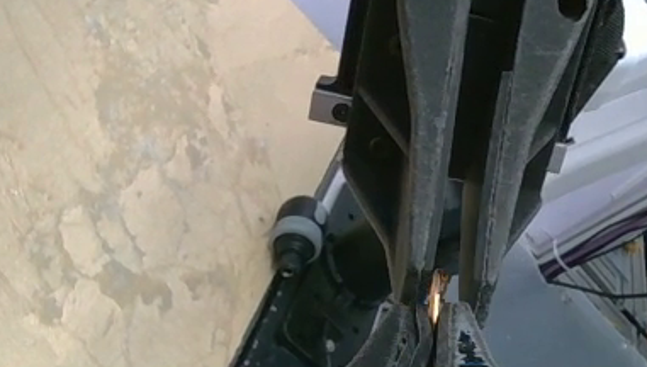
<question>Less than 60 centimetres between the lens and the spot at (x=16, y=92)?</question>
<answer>Yes</answer>
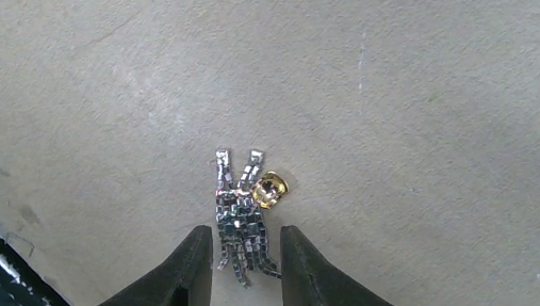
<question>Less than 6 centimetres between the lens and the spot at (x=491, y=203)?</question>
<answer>No</answer>
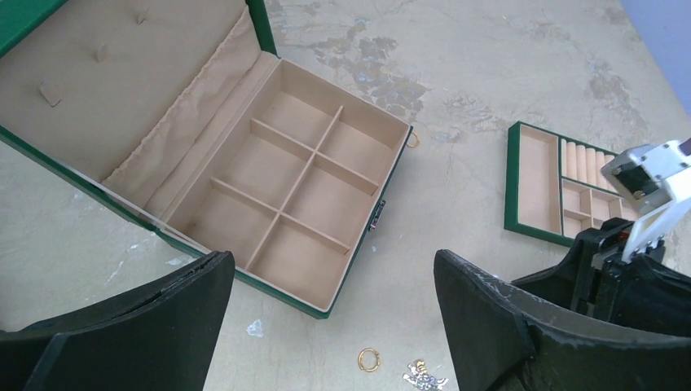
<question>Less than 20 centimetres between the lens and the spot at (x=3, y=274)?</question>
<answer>No</answer>
